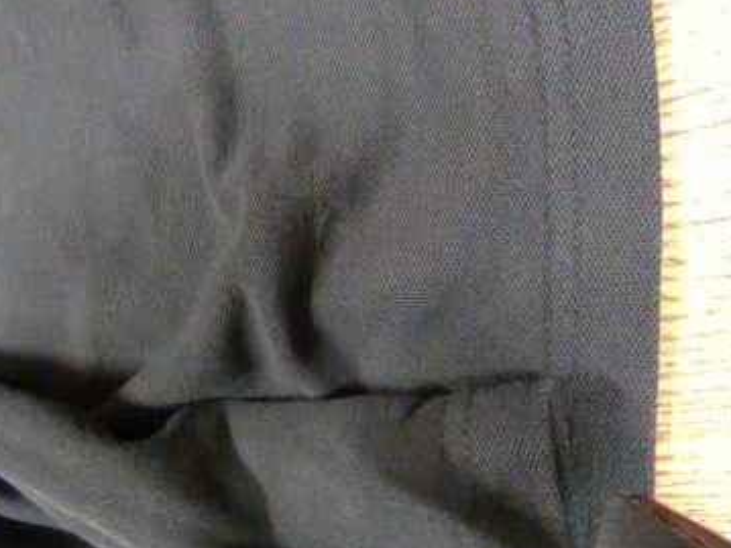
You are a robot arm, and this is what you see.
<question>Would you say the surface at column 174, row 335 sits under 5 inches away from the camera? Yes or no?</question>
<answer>no</answer>
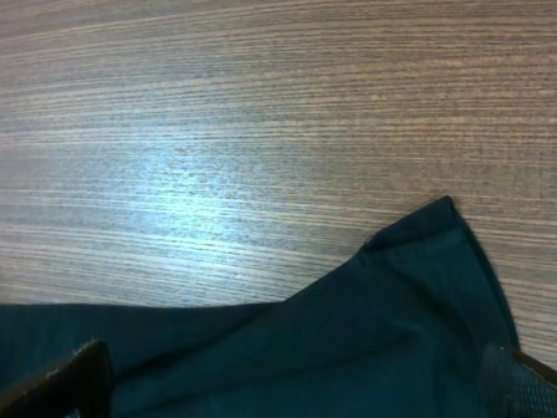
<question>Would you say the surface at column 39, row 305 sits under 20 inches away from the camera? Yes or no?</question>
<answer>yes</answer>
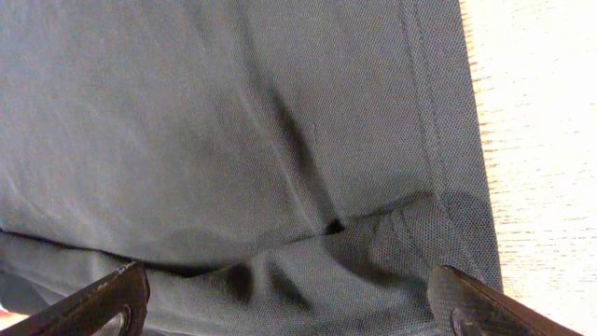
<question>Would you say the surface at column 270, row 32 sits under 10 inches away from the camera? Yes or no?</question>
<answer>yes</answer>
